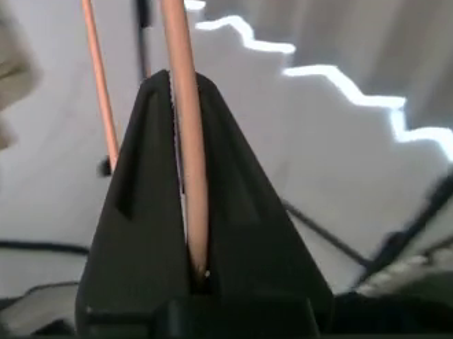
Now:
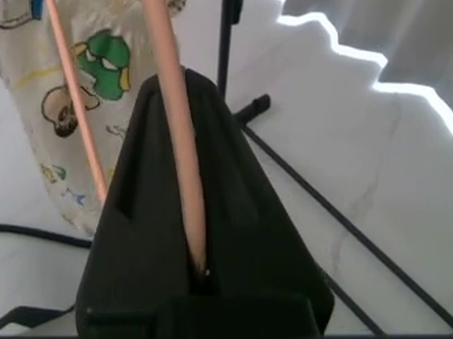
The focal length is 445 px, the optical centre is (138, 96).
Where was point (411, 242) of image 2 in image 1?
[327, 197]
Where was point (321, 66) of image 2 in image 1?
[238, 61]
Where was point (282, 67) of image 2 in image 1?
[203, 65]
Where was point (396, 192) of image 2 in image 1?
[310, 158]
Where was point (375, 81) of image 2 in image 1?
[286, 68]
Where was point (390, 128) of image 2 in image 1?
[300, 105]
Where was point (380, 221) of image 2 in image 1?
[300, 184]
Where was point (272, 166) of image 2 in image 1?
hidden
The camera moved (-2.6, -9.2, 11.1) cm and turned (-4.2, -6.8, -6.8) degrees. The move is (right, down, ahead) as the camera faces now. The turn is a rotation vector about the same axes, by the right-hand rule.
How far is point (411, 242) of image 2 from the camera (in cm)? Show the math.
In image 1: (327, 197)
Lens distortion: small
Without the rotation = (327, 197) rotated by (4.2, 6.8, 6.8) degrees = (377, 194)
Disparity in y = 194 - 242 = -48 px
Pixels from centre = 194 - 96 = 98 px
Depth = (focal length × move down - pixels from centre × move ahead) / disparity = (445 × (-9.2) - 98 × 11.1) / (-48) = (-4094 - 1087.8) / (-48) = -5181.8 / (-48) = 108.0 cm
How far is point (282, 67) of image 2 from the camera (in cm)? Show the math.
In image 1: (203, 65)
Lens distortion: small
Without the rotation = (203, 65) rotated by (4.2, 6.8, 6.8) degrees = (264, 42)
Disparity in y = 42 - 67 = -25 px
Pixels from centre = 42 - 96 = -54 px
Depth = (focal length × move down - pixels from centre × move ahead) / disparity = (445 × (-9.2) - (-54) × 11.1) / (-25) = (-4094 - (-599.4)) / (-25) = -3494.6 / (-25) = 139.8 cm
